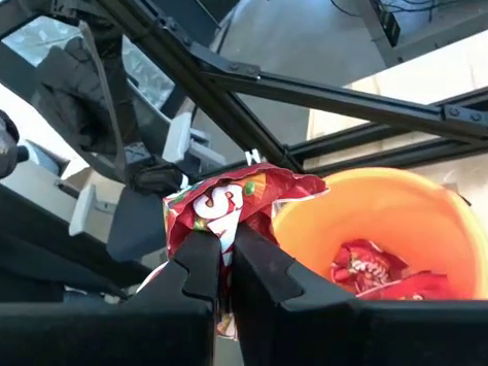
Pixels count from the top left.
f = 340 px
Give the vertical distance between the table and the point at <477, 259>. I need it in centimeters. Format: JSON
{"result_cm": 13.2}

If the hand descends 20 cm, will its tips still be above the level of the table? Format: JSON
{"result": true}

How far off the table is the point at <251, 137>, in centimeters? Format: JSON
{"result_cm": 11.7}

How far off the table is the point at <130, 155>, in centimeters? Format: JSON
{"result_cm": 13.5}

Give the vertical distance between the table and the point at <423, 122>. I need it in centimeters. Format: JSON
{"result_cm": 7.0}

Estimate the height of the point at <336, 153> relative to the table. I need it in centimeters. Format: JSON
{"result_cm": 0.0}

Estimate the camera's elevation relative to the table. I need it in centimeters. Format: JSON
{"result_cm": 36.4}

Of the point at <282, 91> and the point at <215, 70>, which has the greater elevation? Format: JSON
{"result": "point at <215, 70>"}

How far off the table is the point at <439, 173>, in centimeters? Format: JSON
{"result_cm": 0.0}

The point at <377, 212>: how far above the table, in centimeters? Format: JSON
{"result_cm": 9.0}

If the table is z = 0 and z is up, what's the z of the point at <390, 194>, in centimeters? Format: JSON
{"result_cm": 11.1}

